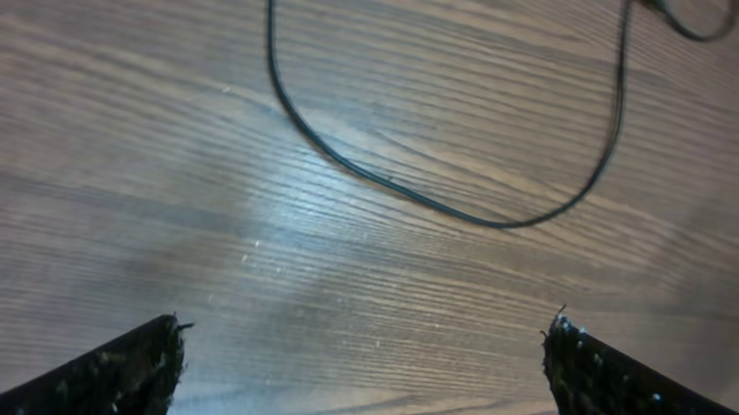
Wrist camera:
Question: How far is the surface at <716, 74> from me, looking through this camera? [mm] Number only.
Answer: 352

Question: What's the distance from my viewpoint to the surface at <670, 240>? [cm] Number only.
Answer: 32.6

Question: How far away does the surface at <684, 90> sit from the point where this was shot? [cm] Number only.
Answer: 33.8

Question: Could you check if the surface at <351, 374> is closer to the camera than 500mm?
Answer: Yes.

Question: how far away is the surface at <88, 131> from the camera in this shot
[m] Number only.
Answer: 0.190

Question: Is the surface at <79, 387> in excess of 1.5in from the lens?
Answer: Yes.

